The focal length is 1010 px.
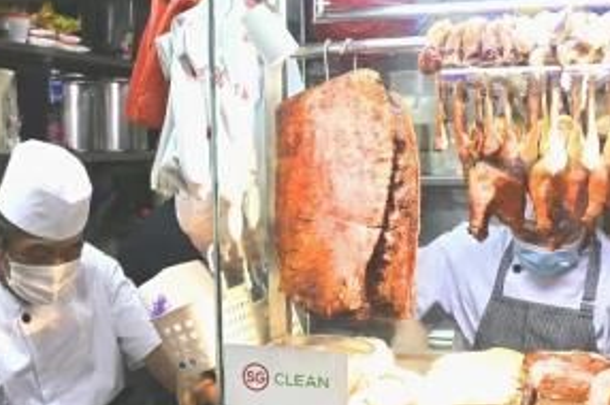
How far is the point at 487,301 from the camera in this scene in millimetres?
2693

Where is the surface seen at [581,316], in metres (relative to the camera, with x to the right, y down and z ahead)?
(0.67, 0.28, 2.48)

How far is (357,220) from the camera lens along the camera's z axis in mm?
2219

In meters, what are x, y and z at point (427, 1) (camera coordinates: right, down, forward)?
(0.28, -0.45, 2.31)

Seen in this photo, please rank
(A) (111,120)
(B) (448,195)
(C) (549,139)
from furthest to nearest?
(A) (111,120) → (B) (448,195) → (C) (549,139)

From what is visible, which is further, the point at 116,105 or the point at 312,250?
the point at 116,105

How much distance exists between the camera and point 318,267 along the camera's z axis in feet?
7.31

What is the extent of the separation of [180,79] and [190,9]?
0.24 metres

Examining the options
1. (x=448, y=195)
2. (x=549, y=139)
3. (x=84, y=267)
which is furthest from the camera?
(x=84, y=267)

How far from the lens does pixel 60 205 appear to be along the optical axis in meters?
2.61

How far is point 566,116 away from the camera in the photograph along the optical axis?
82.4 inches

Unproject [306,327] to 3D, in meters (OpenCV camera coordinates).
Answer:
(0.00, 0.30, 2.40)

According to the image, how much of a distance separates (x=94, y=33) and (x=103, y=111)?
0.52 metres

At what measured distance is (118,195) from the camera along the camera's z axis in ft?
17.2

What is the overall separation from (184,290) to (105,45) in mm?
2218

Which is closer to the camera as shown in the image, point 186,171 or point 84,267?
point 186,171

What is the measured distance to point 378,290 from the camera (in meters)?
2.25

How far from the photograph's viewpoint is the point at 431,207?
2.55 meters

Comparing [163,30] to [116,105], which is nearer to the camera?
[163,30]

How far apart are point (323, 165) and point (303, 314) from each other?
1.23 feet

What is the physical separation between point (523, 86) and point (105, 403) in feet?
5.23

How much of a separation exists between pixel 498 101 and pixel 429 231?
1.79ft

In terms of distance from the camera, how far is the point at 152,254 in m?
3.75
